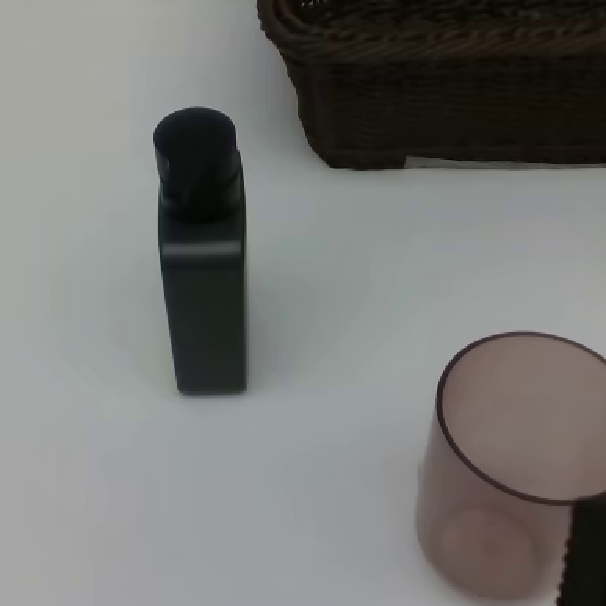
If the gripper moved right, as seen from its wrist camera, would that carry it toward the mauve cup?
yes
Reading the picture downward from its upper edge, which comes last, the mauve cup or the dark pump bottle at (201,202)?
the mauve cup
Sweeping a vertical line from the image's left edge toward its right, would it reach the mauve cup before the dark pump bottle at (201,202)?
no
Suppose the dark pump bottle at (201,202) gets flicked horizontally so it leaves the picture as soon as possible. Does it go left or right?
left
